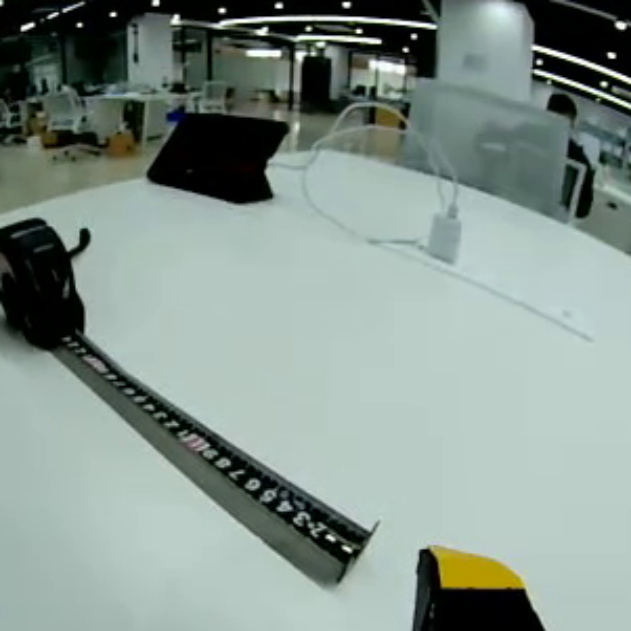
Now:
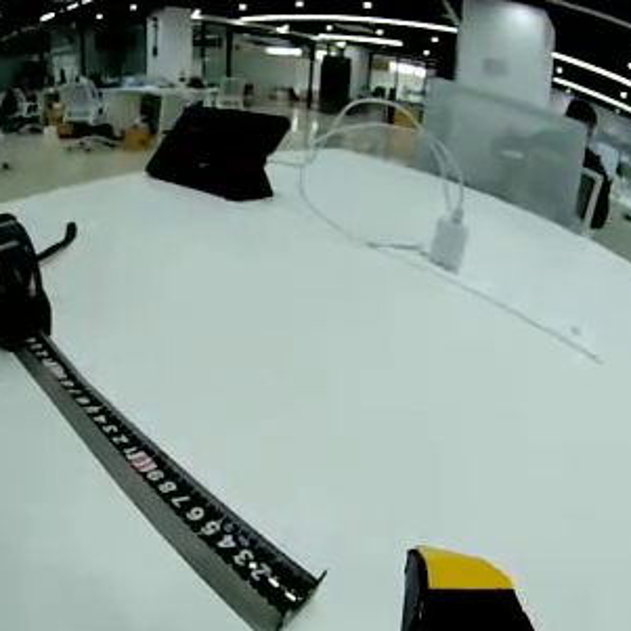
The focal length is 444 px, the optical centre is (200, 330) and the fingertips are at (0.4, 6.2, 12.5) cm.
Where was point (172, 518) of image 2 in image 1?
[233, 492]
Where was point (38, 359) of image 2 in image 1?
[77, 356]
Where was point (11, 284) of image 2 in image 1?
[48, 284]
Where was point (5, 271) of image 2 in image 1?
[41, 272]
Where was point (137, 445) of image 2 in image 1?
[188, 428]
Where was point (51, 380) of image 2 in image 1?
[93, 375]
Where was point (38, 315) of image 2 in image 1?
[73, 315]
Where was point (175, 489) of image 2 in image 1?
[230, 464]
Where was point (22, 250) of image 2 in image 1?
[57, 252]
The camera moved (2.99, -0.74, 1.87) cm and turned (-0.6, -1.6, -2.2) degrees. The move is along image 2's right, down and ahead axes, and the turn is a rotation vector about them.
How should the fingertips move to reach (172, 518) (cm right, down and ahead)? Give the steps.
Same point in image 1: (233, 492)
Lens distortion: small
Without the rotation = (233, 492) rotated by (0.6, 1.6, 2.2) degrees = (239, 488)
Shift in x = 239 - 172 = 67 px
Pixels from centre = 239 - 200 = 39 px
Depth = (focal length × move right - pixels from centre × move ahead) / shift = (444 × 2.99 - 39 × 1.87) / 67 = (1327.56 - 72.93) / 67 = 1254.63 / 67 = 18.7 cm
Right of the camera ≈ -1.2 cm
Down from the camera ≈ 8.5 cm
From the fingertips = (right, down, depth) - fingertips = (-1.2, 8.5, 18.7) - (0.4, 6.2, 12.5) = (-1.6, 2.3, 6.2) cm
If I closed now, would that point be between the fingertips? no
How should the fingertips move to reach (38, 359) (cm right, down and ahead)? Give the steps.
Same point in image 1: (77, 356)
Lens distortion: too large to triangulate
Depth ≈ 27.7 cm
Right of the camera ≈ -10.5 cm
Down from the camera ≈ 1.9 cm
From the fingertips = (right, down, depth) - fingertips = (-10.5, 1.9, 27.7) - (0.4, 6.2, 12.5) = (-10.9, -4.3, 15.2) cm
If I closed now, would that point be between the fingertips? no
